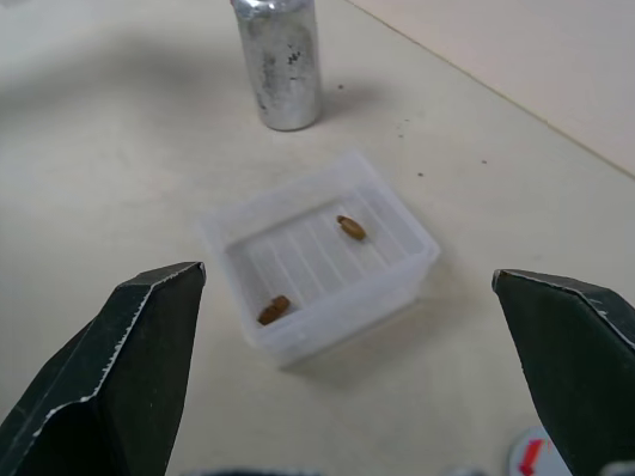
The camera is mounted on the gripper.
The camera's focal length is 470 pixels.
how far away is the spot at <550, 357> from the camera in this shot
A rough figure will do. approximately 8 centimetres
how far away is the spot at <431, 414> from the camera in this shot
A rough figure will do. approximately 21 centimetres
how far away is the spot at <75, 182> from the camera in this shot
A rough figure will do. approximately 33 centimetres
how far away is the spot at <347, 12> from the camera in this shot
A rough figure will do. approximately 45 centimetres
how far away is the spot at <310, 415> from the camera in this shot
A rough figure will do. approximately 22 centimetres
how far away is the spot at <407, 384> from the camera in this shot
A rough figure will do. approximately 22 centimetres
